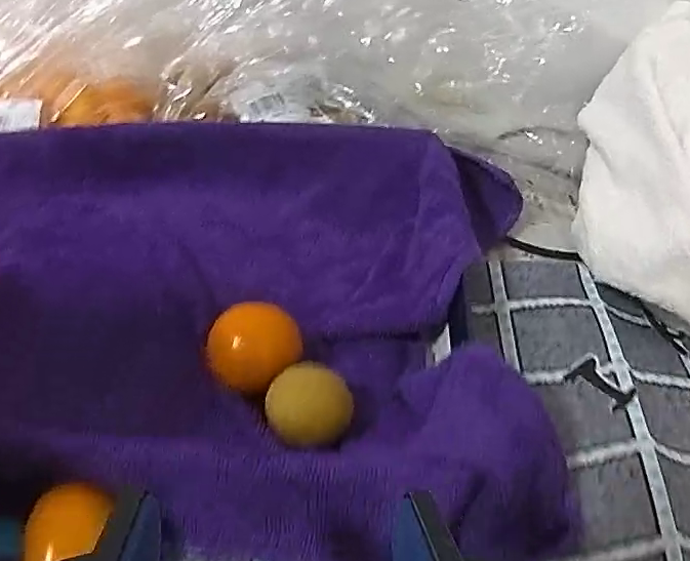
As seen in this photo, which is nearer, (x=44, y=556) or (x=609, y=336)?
(x=44, y=556)

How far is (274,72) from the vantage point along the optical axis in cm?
35.3

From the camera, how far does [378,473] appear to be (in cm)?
15.7

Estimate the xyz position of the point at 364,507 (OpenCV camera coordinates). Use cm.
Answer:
(0.6, 5.8, 15.7)

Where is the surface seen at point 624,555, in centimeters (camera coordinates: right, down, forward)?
(8.9, 8.1, 16.9)

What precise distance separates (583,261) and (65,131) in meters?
0.28

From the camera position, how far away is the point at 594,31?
37.6 centimetres

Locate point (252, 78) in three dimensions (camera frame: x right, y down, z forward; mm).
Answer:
(-51, -118, 352)

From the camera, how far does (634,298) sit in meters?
0.27

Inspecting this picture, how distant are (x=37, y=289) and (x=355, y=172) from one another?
6.38 inches

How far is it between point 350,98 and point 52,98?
0.631 ft

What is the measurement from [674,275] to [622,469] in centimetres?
8.8

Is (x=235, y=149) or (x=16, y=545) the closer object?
(x=16, y=545)

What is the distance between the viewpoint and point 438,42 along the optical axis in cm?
38.5

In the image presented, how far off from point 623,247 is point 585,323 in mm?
38

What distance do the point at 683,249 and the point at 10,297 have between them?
289 millimetres

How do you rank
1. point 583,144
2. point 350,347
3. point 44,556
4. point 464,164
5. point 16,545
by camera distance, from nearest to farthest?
point 44,556 → point 16,545 → point 350,347 → point 464,164 → point 583,144

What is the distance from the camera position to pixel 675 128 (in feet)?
0.82

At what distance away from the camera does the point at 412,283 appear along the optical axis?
24.4cm

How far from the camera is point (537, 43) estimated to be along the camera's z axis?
14.74 inches

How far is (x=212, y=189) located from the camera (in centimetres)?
32.0

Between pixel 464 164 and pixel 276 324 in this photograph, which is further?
pixel 464 164

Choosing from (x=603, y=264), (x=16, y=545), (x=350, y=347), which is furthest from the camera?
(x=603, y=264)
